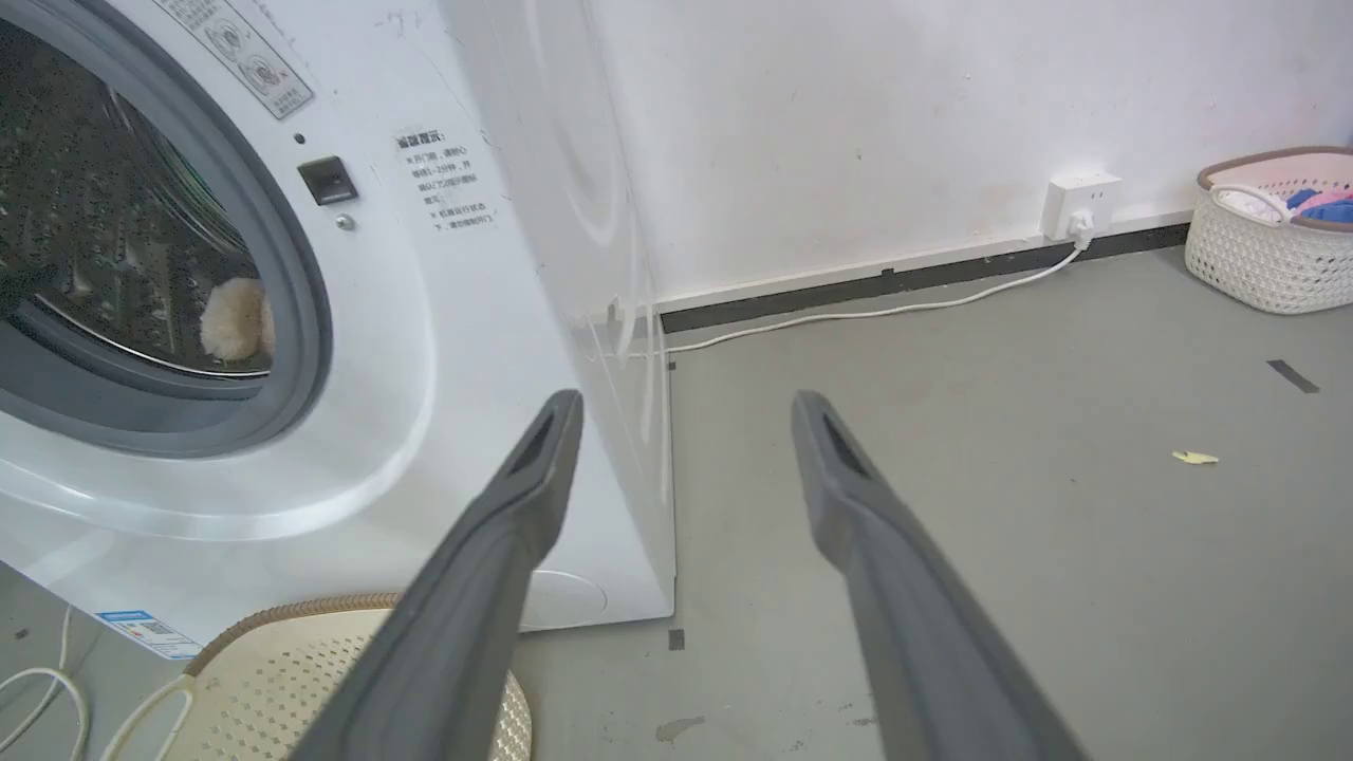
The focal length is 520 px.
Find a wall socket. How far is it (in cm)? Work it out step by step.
Pixel: (1077, 200)
Endpoints: (1044, 199), (1113, 213)
Apparent size = sqrt((1113 - 1044)^2 + (213 - 199)^2) = 70 px
Physical size ≈ 11.0 cm
Depth = focal length * physical size / apparent size = 520 * 11.0 / 70 = 81.7 cm
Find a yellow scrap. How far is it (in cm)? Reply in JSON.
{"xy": [1193, 457], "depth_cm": 56.2}
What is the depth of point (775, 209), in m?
0.807
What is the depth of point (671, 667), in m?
0.510
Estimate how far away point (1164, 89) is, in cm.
71.0
